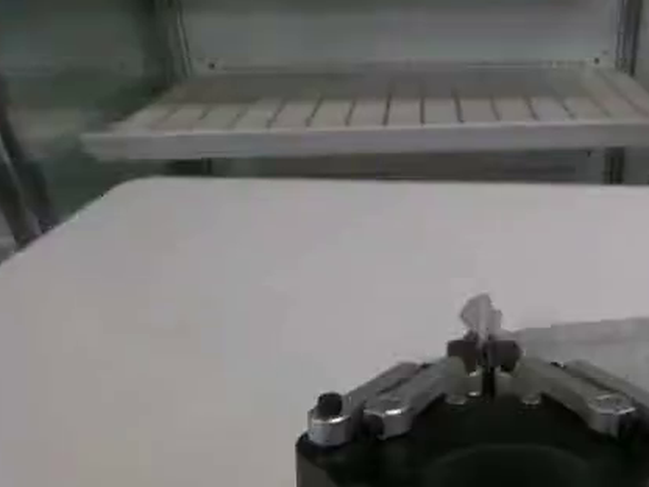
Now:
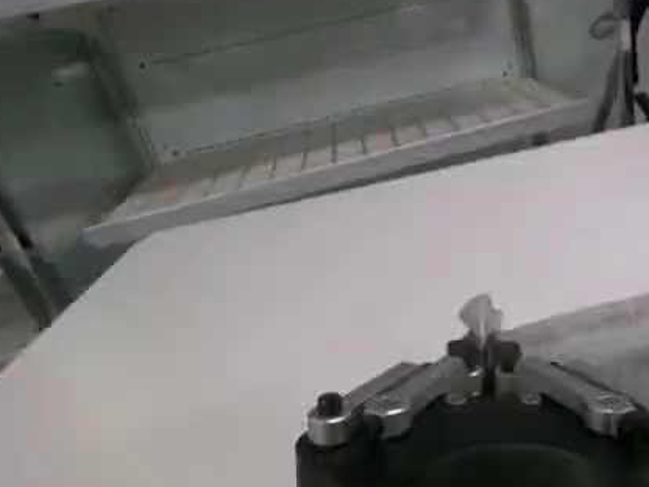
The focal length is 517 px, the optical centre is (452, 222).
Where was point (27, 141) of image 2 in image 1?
[35, 18]
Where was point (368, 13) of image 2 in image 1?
out of view
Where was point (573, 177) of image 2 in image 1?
out of view
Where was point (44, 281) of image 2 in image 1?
[23, 183]
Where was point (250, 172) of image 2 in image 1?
[285, 112]
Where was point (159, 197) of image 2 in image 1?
[179, 116]
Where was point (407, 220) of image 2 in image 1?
[471, 261]
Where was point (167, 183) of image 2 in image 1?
[193, 100]
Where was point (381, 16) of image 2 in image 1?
out of view
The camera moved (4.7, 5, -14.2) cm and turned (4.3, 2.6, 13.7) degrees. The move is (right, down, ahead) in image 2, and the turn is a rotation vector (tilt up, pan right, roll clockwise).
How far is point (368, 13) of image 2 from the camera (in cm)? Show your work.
In image 1: out of view, so can't triangulate
Depth by eye ≈ 116.0 cm
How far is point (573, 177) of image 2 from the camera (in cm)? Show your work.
In image 1: out of view, so can't triangulate
Depth by eye ≈ 49.6 cm
